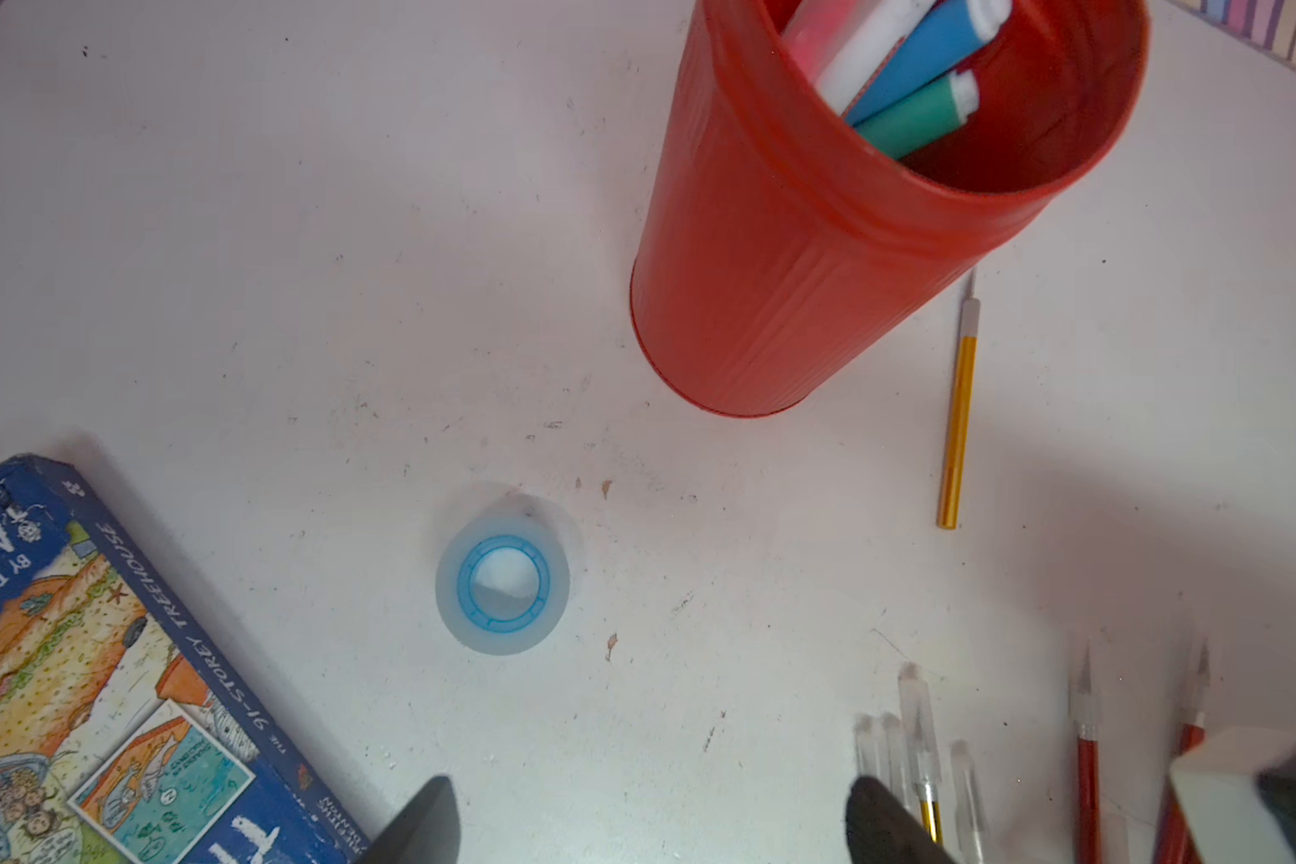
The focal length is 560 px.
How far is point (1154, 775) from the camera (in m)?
0.271
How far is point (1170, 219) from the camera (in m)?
0.328
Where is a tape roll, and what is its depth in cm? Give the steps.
Pixel: (499, 622)
Opposite edges: (455, 536), (550, 631)
Size in the image = √((550 − 455)² + (631 − 536)²) = 134 px
Real size ≈ 5.0 cm
Distance = focal length × real size / size in the image = 560 × 5.0 / 134 = 20.9 cm
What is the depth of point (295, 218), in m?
0.240
